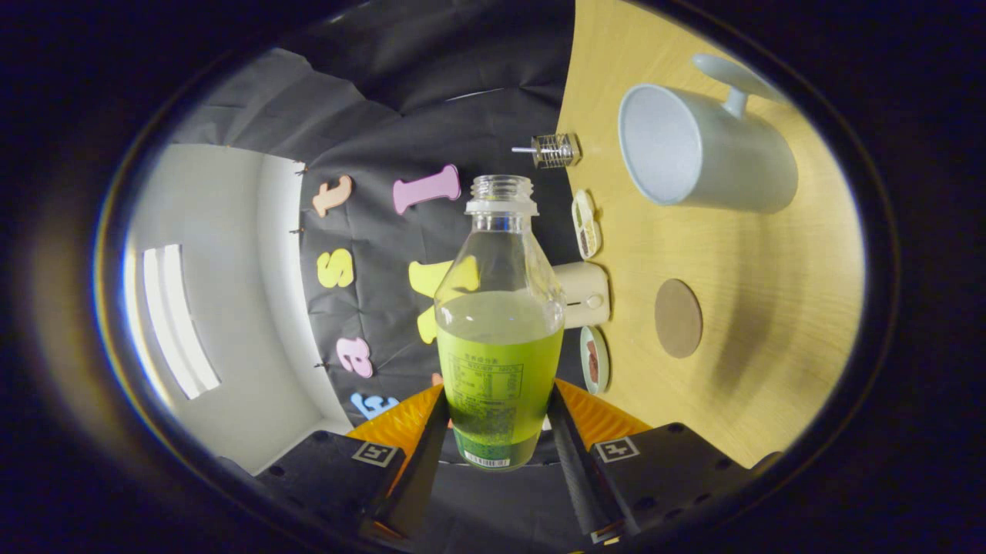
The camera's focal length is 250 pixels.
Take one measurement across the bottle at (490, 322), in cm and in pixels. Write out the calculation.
Actual size ≈ 4.6 cm
Opposite edges: (437, 328), (564, 315)
Size in pixels = √((564 - 437)² + (328 - 315)²) = 128 px
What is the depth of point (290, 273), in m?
1.014
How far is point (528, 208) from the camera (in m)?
0.087
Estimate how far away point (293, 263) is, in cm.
100.3
